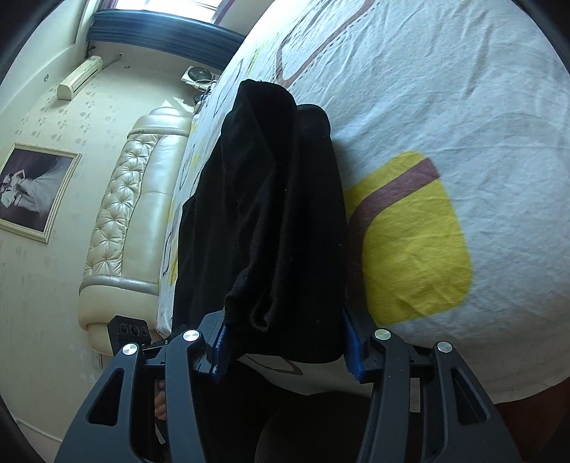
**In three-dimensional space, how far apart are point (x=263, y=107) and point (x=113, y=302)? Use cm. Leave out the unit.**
125

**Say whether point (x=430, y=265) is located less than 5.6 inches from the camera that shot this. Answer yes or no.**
Yes

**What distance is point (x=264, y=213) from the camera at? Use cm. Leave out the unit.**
10

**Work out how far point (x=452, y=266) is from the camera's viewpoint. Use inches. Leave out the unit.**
3

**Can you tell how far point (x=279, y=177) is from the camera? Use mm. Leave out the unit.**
102

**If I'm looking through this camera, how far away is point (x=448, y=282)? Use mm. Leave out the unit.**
68

